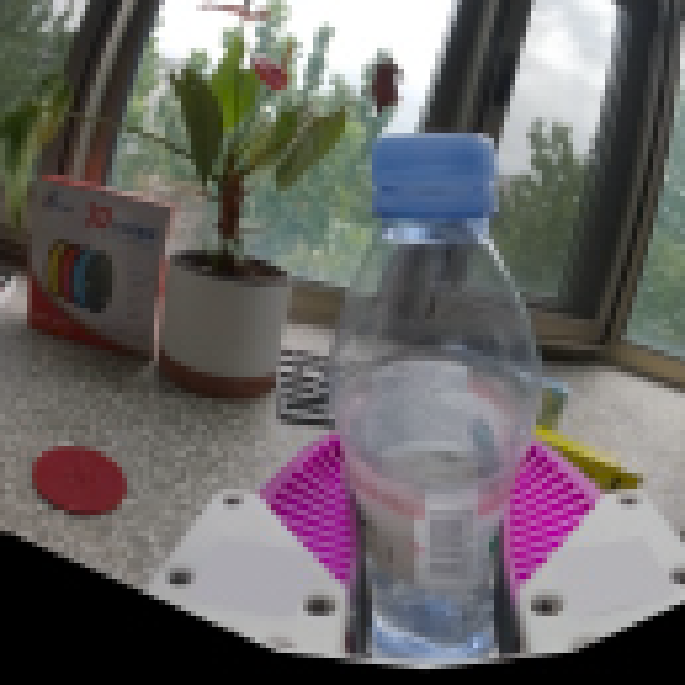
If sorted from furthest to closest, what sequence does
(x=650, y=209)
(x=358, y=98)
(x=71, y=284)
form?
(x=650, y=209) → (x=358, y=98) → (x=71, y=284)

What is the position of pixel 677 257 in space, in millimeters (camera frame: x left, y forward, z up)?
(-914, 1025, 198)

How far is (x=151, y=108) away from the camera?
2.583ft

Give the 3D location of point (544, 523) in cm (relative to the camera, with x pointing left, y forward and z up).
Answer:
(-4.3, 9.3, -4.3)

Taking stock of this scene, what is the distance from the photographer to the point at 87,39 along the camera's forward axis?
611mm

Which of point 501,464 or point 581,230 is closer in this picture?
point 501,464

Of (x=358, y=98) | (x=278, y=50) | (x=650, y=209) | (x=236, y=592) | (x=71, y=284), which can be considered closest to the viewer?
(x=236, y=592)

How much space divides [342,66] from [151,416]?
0.764 meters

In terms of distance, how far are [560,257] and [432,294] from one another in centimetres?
113.0

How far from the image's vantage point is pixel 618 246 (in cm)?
100.4

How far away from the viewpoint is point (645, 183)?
38.74 inches

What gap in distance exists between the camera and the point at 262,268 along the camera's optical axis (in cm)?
63.2

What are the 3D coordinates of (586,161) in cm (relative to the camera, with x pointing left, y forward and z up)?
(-61.4, 99.3, 44.4)

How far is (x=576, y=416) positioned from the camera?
2.426ft

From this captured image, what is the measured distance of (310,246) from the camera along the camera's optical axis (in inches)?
37.69

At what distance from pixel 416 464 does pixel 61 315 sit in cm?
62.5

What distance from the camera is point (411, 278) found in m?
0.090

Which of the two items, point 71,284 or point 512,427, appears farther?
point 71,284

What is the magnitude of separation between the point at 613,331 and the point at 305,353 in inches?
32.58

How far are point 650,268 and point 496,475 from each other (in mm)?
1308

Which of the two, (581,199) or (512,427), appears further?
(581,199)

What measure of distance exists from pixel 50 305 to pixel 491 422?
2.112 feet

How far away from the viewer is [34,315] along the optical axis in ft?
1.820
